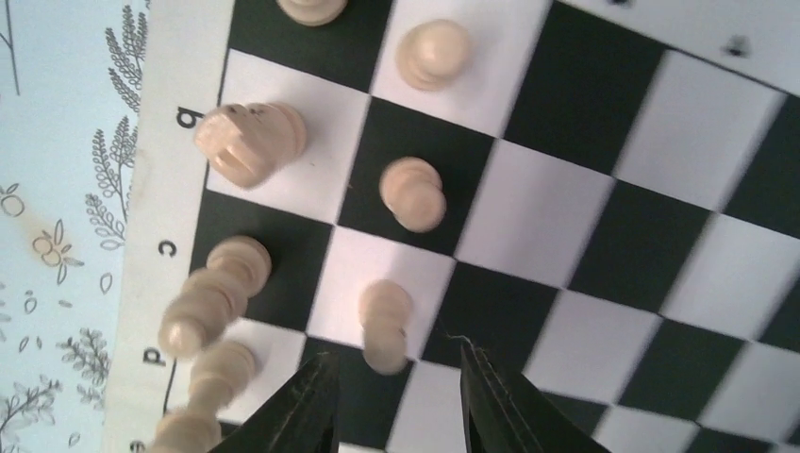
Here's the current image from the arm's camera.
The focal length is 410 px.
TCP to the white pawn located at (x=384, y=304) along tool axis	25 millimetres
